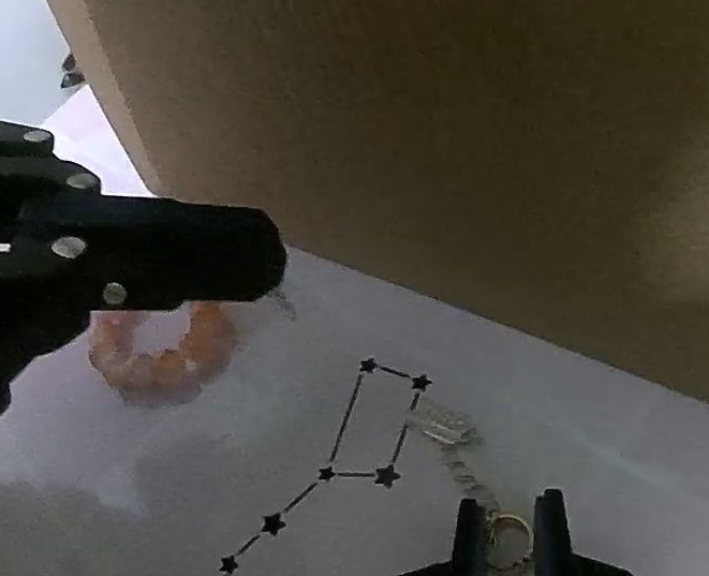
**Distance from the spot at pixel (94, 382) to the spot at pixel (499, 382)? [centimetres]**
About 12.7 cm.

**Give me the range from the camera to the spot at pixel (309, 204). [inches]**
About 7.0 in.

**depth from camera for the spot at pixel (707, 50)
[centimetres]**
About 7.3 cm.

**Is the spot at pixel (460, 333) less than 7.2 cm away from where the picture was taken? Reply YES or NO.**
NO.

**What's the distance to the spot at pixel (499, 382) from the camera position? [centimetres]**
About 15.2 cm.

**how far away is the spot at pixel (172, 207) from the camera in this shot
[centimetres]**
About 14.0 cm.

